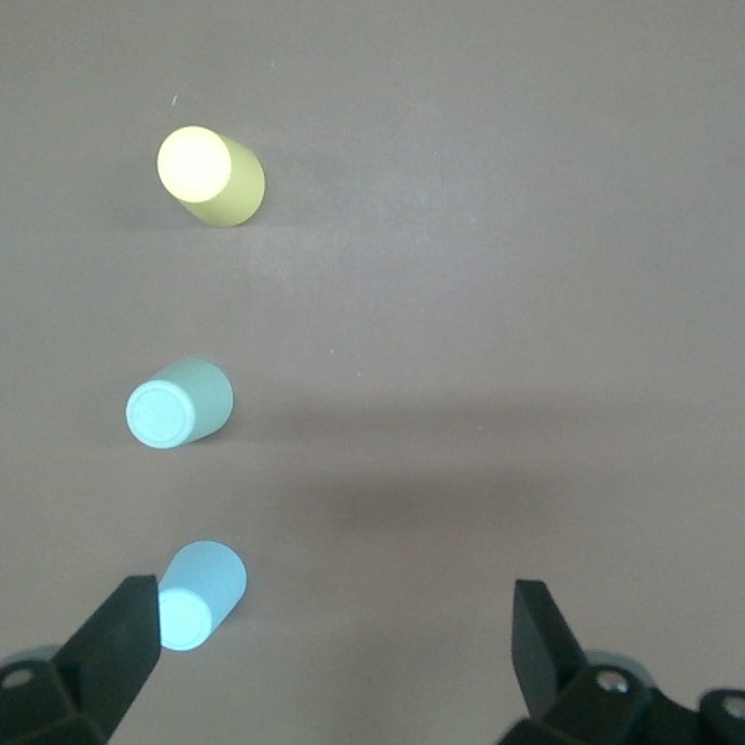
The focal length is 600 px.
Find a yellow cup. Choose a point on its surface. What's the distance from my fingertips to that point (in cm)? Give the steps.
Where the fingertips would meet: at (343, 593), depth ≈ 16.4 cm
Yellow cup: at (208, 169), depth ≈ 44.9 cm
Ahead = object depth - fingertip depth = 44.9 - 16.4 = 28.5 cm
Right of the fingertips ≈ -12.0 cm
Down from the fingertips ≈ -21.3 cm
Distance = √(ahead² + right² + down²) = √(28.5² + (-12.0)² + (-21.3)²) = 37.5 cm
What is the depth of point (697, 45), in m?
0.516
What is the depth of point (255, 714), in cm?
60.3
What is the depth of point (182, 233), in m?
0.543
